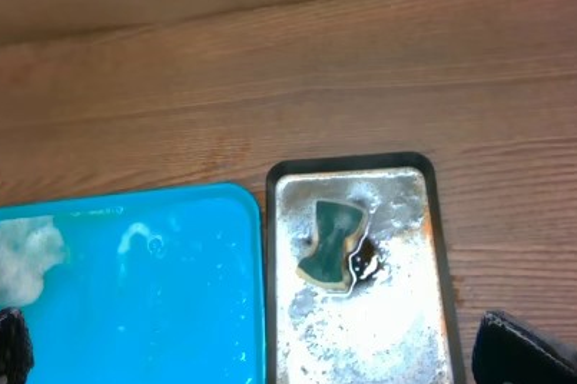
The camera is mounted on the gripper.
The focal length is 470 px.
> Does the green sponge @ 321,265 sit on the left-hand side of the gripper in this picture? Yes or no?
no
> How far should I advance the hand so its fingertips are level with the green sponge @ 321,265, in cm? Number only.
33.4
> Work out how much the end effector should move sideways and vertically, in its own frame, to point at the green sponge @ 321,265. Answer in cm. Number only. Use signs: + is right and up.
[7.4, -23.2]
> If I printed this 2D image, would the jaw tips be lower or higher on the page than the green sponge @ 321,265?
lower
